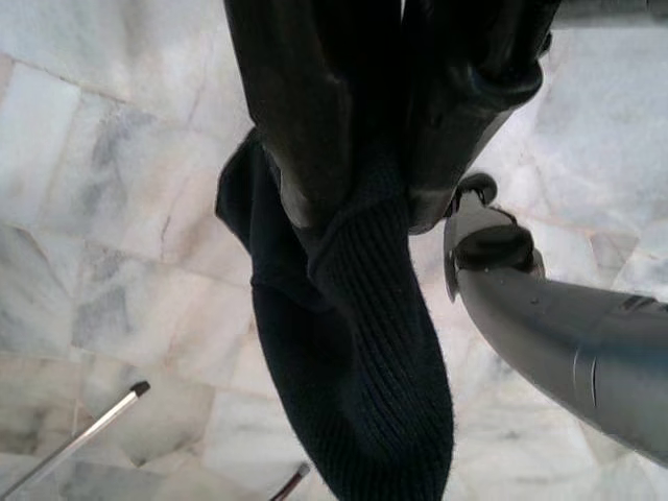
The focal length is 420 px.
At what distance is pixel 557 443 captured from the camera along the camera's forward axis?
3.261ft

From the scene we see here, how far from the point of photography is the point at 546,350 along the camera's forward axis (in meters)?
0.271

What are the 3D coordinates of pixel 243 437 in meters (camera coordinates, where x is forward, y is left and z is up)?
(0.989, 0.216, -0.430)

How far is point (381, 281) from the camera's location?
0.201 ft

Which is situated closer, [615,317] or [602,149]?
[615,317]

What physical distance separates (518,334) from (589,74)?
1.923 ft

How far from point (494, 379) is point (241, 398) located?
0.571 metres

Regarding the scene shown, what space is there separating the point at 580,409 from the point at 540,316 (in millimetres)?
64

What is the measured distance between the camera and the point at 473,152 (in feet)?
0.209

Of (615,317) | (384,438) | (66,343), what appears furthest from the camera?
(66,343)

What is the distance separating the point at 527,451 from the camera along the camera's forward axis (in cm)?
100.5

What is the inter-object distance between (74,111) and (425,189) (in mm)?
836

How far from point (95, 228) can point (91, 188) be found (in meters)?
0.078

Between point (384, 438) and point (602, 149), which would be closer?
point (384, 438)

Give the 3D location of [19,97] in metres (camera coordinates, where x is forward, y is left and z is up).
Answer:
(0.708, 0.542, 0.277)

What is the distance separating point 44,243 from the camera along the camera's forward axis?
81.2cm

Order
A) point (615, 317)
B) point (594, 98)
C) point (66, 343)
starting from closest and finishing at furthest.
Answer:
1. point (615, 317)
2. point (594, 98)
3. point (66, 343)

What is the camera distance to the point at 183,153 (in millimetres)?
740

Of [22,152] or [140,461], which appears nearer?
[22,152]

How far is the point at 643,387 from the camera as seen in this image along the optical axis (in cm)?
20.8

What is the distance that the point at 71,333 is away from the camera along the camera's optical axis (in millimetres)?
888

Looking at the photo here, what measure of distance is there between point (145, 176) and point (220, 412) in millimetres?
555

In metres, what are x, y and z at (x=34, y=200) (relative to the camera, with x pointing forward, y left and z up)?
(0.779, 0.567, 0.109)
